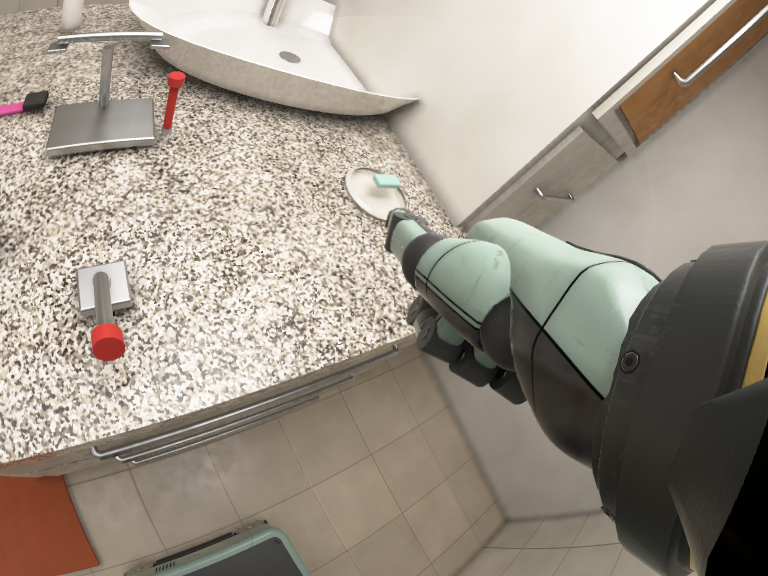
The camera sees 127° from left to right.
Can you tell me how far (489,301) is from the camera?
0.088 m

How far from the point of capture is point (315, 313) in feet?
1.639

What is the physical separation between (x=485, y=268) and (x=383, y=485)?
57.26 inches

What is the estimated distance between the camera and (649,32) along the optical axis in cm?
38.1

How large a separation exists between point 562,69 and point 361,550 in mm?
1631

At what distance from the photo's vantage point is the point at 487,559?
3.991 ft

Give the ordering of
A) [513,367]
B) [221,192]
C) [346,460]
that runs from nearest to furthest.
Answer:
[513,367]
[221,192]
[346,460]

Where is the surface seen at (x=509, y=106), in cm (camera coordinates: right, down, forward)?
(27.2, -39.3, 64.8)

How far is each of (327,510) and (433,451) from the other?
591 millimetres

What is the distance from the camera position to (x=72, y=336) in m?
0.290

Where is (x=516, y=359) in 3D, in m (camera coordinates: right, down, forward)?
(0.031, 0.017, 0.076)

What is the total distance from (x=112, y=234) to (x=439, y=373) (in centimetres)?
156.2

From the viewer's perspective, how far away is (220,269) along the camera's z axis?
44.7cm

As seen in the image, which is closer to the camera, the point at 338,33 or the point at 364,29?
the point at 364,29

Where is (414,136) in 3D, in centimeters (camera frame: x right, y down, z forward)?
(8.1, -40.2, 85.8)

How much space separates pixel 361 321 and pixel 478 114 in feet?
1.782

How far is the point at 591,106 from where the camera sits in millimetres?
523

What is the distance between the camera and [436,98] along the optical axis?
0.780m

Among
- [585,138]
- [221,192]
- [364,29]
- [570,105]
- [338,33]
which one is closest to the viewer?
[221,192]

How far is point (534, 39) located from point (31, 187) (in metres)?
0.961

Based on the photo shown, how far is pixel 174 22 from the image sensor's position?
63.3 centimetres

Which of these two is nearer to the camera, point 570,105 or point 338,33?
point 570,105

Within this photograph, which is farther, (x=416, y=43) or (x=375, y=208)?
(x=416, y=43)
